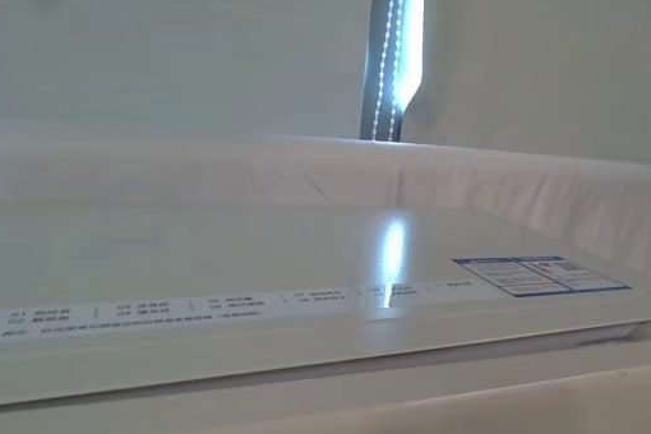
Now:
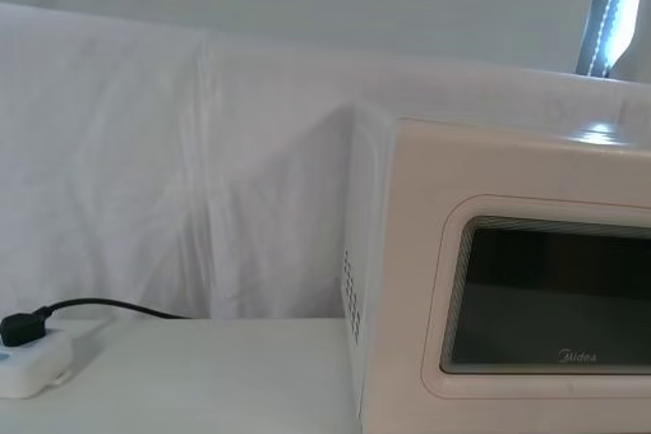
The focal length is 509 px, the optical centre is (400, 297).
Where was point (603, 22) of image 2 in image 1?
[383, 62]
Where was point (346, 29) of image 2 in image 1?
[15, 71]
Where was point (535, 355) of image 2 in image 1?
out of view
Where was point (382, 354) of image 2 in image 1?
out of view
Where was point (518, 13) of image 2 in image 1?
[277, 50]
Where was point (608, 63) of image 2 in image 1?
[397, 108]
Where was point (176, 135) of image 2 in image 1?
out of view
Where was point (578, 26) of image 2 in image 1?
[356, 65]
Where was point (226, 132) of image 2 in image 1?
out of view
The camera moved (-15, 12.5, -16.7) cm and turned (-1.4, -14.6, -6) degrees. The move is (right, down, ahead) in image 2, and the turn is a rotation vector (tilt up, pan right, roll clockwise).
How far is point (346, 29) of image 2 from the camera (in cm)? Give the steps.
Same point in image 1: (15, 71)
Lens distortion: small
Corrected for the turn = (15, 71) rotated by (1.4, 14.6, 6) degrees = (208, 59)
Disparity in x = 208 − 346 = -138 px
Pixels from centre = 208 − 400 = -192 px
Depth = (focal length × move right − pixels from centre × move ahead) / disparity = (509 × (-15) − (-192) × (-16.7)) / (-138) = (-7635 − 3206.4) / (-138) = -10841.4 / (-138) = 78.6 cm
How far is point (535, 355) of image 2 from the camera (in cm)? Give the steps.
Same point in image 1: out of view, so can't triangulate
Depth by eye ≈ 40.3 cm
